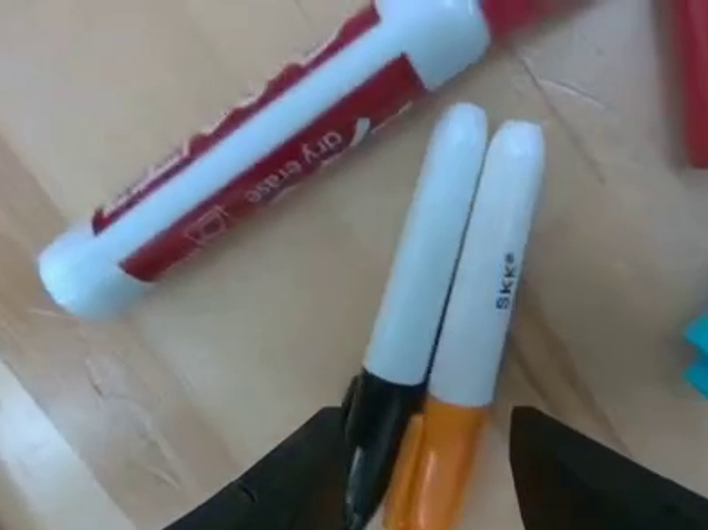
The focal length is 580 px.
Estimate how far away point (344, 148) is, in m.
0.10
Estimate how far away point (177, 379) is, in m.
0.13
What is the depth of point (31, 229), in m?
0.13
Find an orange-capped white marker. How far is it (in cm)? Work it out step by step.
Location: (439, 446)
Endpoints: (442, 332), (503, 350)
Size in the image = √((503 − 442)² + (350 − 332)²) = 64 px
Real size ≈ 1.1 cm
Depth = focal length × real size ÷ size in the image = 580 × 1.1 ÷ 64 = 10.0 cm
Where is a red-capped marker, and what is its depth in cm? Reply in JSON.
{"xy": [707, 65], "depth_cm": 8.9}
